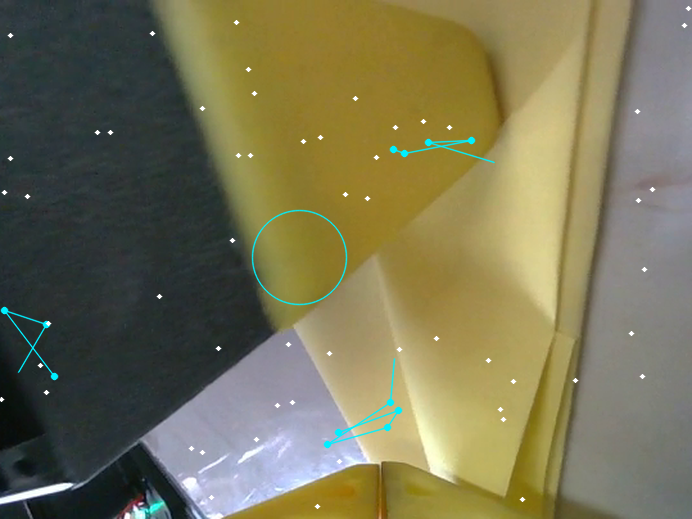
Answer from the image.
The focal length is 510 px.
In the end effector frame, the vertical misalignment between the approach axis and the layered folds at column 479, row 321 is 33 mm up.
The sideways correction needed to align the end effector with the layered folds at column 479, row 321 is 16 mm right.
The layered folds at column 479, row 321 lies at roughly 84 mm from the camera.
